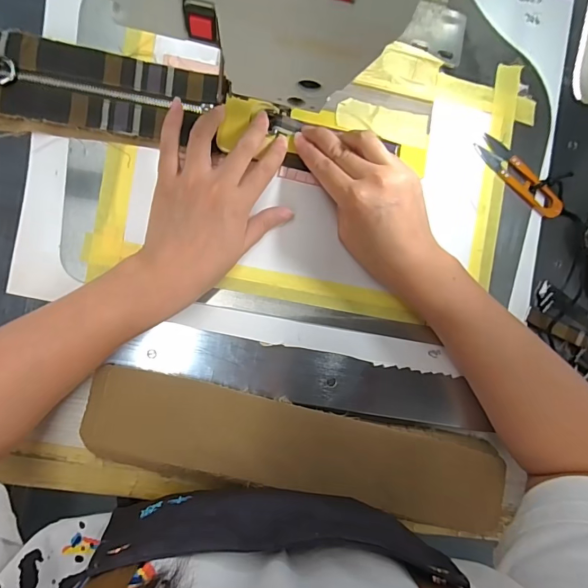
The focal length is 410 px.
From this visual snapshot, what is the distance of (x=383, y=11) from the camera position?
7.57 inches

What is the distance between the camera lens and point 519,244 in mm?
406

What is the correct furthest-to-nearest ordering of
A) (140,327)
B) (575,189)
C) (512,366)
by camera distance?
(575,189)
(512,366)
(140,327)

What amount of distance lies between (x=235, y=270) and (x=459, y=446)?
0.256 m

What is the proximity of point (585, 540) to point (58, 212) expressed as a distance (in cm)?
45.9

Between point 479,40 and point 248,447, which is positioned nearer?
point 248,447

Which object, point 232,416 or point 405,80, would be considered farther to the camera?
point 405,80

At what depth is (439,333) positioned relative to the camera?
357 millimetres

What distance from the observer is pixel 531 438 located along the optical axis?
1.132ft

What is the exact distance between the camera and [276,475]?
0.352 metres

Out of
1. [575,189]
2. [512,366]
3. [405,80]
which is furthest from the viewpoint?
[575,189]

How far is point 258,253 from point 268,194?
0.177ft

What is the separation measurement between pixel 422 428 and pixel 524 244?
20.4 centimetres

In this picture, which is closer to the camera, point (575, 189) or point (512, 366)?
point (512, 366)

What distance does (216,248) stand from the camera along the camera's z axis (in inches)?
12.68

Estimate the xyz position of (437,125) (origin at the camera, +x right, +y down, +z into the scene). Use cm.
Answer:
(13.6, -15.9, 40.3)

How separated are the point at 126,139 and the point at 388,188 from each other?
22.4 centimetres

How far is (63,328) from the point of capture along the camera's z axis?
0.290 metres

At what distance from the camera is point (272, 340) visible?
0.363m

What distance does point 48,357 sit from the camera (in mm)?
287

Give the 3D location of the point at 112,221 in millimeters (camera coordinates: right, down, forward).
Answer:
(-155, -61, 348)

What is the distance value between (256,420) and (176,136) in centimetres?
23.8

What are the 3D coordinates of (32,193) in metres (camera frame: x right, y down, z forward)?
(-0.219, -0.083, 0.342)
